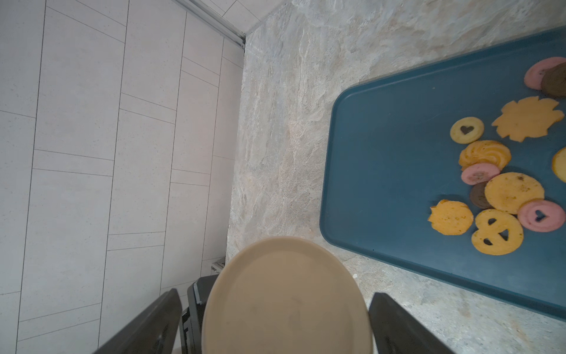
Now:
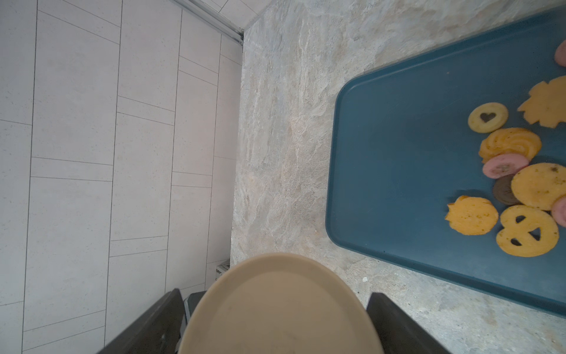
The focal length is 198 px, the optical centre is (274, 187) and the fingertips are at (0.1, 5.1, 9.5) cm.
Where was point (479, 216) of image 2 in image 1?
[457, 218]
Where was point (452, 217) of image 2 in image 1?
[434, 219]
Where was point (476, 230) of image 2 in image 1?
[454, 231]
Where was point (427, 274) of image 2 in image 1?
[411, 271]
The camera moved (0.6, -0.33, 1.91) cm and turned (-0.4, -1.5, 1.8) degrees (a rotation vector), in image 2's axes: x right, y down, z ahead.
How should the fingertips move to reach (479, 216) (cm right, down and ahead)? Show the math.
In image 1: (457, 218)
Lens distortion: small
Corrected for the turn = (457, 218) rotated by (0.4, 1.5, -1.8) degrees = (468, 211)
Shift in x = 468 - 479 = -11 px
Pixels from centre = 468 - 274 = 194 px
Depth = (focal length * move right - pixels from centre * move ahead) / shift = (198 * 0.6 - 194 * 1.91) / (-11) = (118.8 - 370.54) / (-11) = -251.74 / (-11) = 22.9 cm
Right of the camera ≈ 23.8 cm
Down from the camera ≈ 3.1 cm
From the fingertips = (right, down, depth) - fingertips = (23.8, 3.1, 22.9) - (0.1, 5.1, 9.5) = (23.7, -2.0, 13.4) cm
Would the fingertips close on that exact spot? no
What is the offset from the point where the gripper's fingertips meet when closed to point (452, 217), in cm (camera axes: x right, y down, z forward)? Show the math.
In image 1: (434, 219)
Lens distortion: small
Corrected for the turn = (434, 219) rotated by (0.4, 1.5, -1.8) degrees = (444, 213)
Shift in x = 444 - 452 = -8 px, too small to triangulate
Depth ≈ 23.5 cm
Right of the camera ≈ 21.3 cm
Down from the camera ≈ 3.3 cm
From the fingertips = (right, down, depth) - fingertips = (21.3, 3.3, 23.5) - (0.1, 5.1, 9.5) = (21.2, -1.8, 14.0) cm
Would the fingertips close on that exact spot? no
